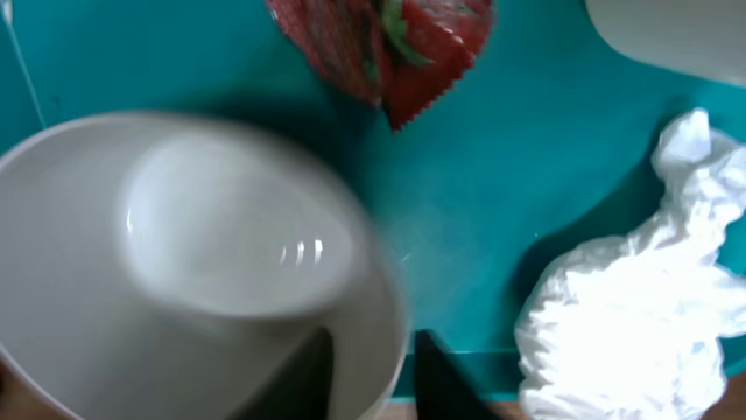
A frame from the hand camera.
Counting only the direction the gripper points, the red snack wrapper is ahead of the jaw tips by 0.012 m.
For the fingertips to be even with the teal tray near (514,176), the arm must advance 0.059 m.
In this image, the teal tray sits on the gripper's right.
